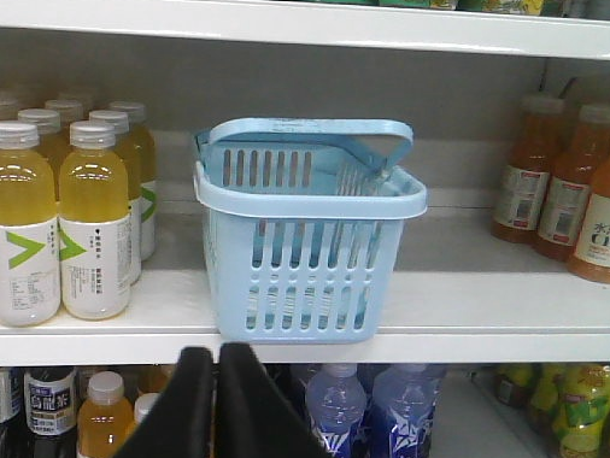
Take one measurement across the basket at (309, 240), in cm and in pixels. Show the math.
Actual size ≈ 20.1 cm
Endpoints: (308, 341), (311, 121)
Apparent size = √((311 - 308)² + (341 - 121)²) = 220 px
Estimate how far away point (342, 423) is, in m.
0.717
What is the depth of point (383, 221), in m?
0.504
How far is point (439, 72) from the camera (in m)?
0.868
